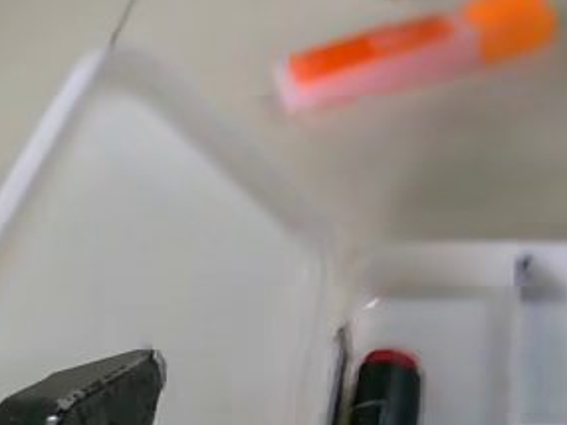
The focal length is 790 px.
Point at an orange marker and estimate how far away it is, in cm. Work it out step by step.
Position in the image: (510, 20)
Edge pixels: (279, 95), (551, 8)
Size in pixels = sqrt((551 - 279)^2 + (95 - 8)^2) = 286 px
Real size ≈ 11.2 cm
Distance = focal length * real size / size in pixels = 790 * 11.2 / 286 = 30.9 cm
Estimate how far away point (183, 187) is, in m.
0.184
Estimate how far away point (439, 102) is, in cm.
29.4
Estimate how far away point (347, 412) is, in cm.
20.7
